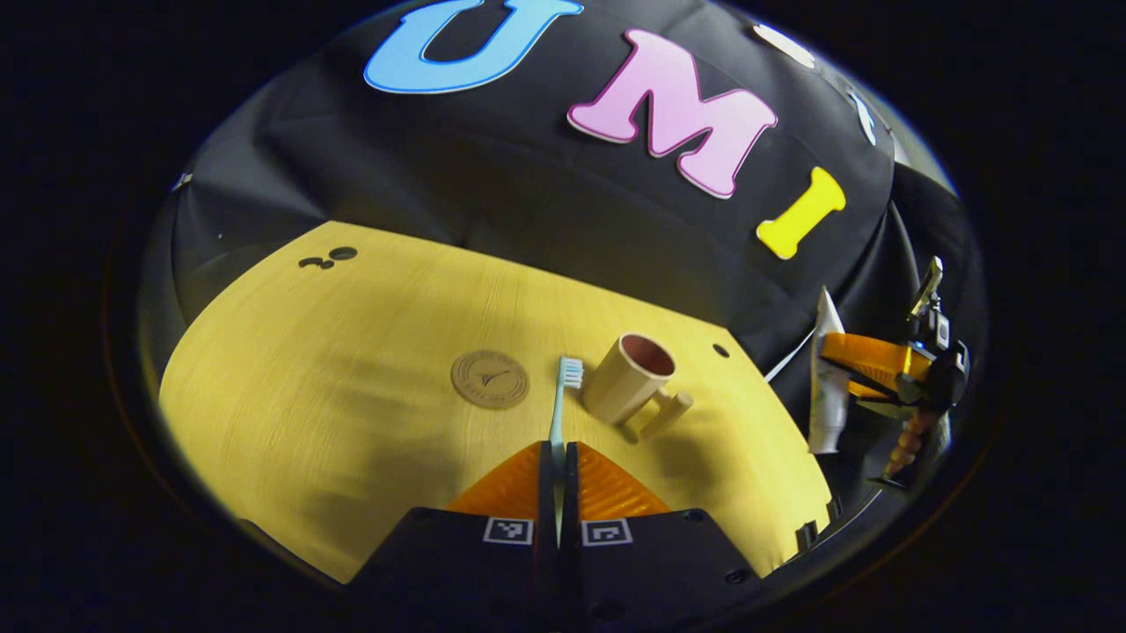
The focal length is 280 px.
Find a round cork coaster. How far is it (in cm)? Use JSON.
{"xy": [490, 379], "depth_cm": 31.0}
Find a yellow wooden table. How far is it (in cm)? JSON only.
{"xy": [334, 352], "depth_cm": 23.8}
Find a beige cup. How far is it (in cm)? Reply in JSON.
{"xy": [626, 380], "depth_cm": 27.1}
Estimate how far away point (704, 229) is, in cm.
50.3
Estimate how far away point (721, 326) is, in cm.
75.2
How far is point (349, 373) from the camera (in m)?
0.23
